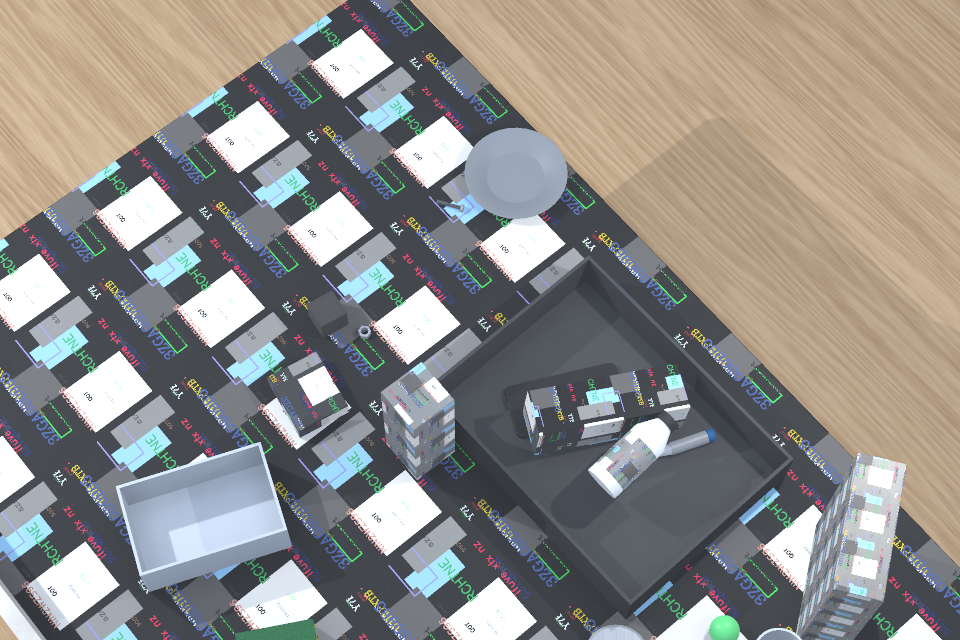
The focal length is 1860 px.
Prompt: What is the depth value of the block at <327, 314>? Report lengths in centimeters. A rough figure will do. Say it as you would aloud.
Response: Two hundred fifty-nine centimetres.

Prompt: Estimate how far from the lens the box at <308, 394> is. Report lengths in centimeters. A rough figure will do. Say it as you would aloud.
Response: Two hundred fifty-six centimetres.

Prompt: depth from camera for pixel <729, 317>
Report lengths in centimeters. A rough figure will do. Say it as you would aloud.
Response: Three hundred thirty-three centimetres.

Prompt: Estimate depth: the marker at <689, 442>. Report lengths in centimeters. A rough figure will do. Say it as you would aloud.
Response: Two hundred fifty-four centimetres.

